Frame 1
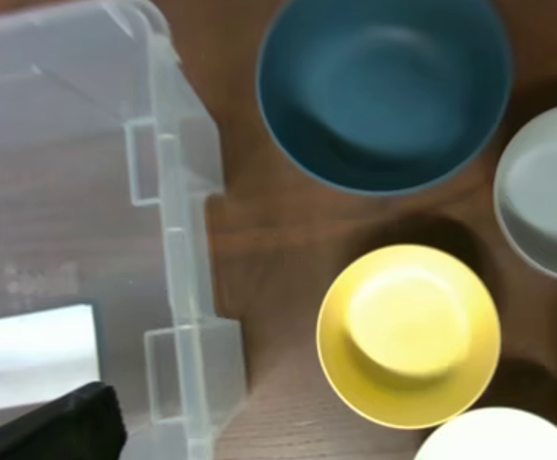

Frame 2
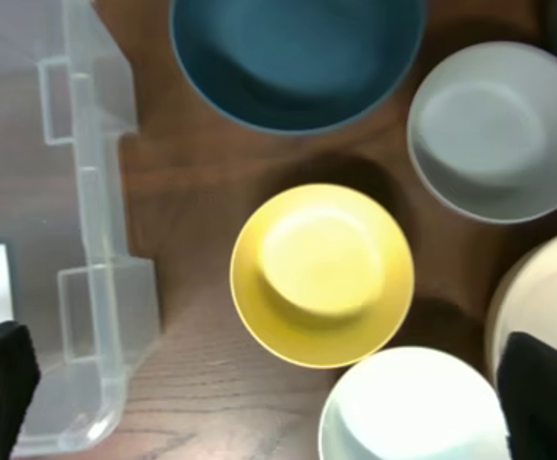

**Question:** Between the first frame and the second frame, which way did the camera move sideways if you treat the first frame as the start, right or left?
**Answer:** Right.

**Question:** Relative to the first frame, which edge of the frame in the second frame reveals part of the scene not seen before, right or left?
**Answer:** Right.

